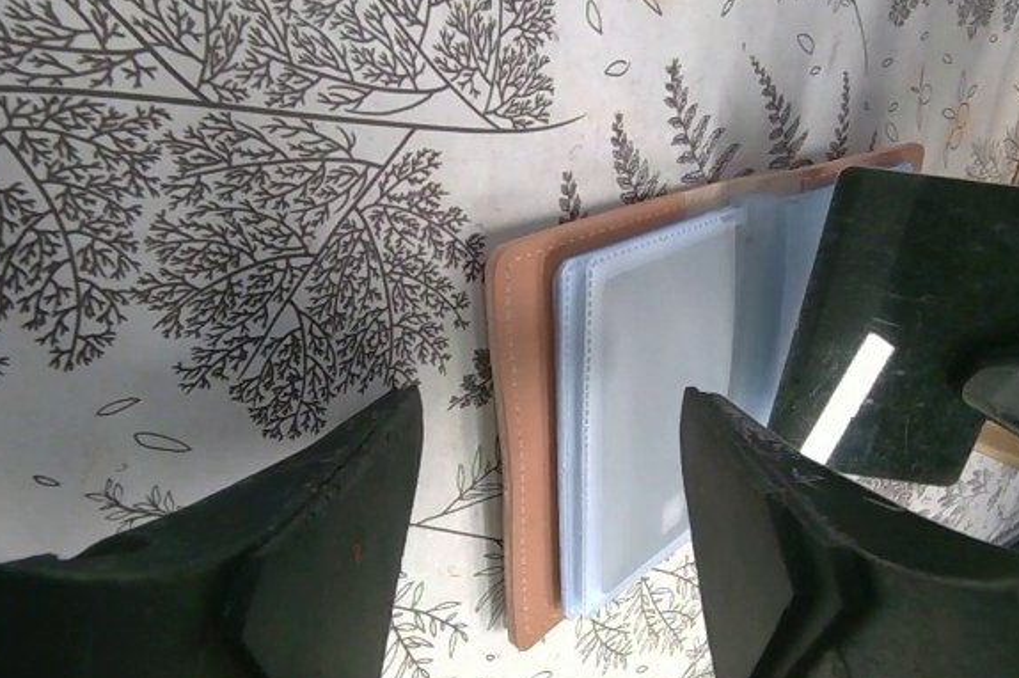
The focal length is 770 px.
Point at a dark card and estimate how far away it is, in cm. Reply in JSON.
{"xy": [916, 316], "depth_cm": 18.1}
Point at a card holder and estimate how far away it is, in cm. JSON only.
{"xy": [529, 410], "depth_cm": 16.4}
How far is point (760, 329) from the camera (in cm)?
20.7
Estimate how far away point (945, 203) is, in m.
0.170
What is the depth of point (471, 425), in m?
0.164
